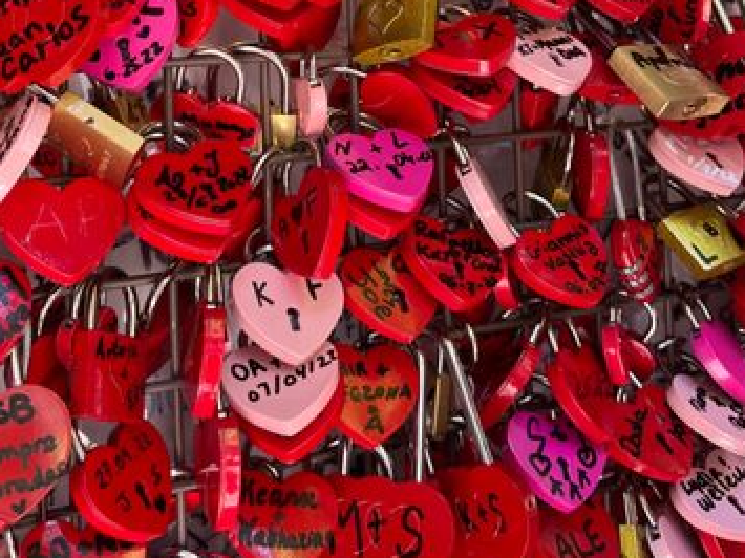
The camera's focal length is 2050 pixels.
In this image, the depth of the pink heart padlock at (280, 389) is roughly 70.4 cm.
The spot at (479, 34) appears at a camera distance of 74.3 cm.
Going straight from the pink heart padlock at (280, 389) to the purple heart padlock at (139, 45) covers 12.9 cm.
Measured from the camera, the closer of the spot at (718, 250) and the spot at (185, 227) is the spot at (185, 227).
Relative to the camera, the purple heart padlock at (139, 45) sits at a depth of 68.7 cm.
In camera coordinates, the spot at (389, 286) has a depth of 74.5 cm.
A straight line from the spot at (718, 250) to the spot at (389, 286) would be 14.5 cm long.
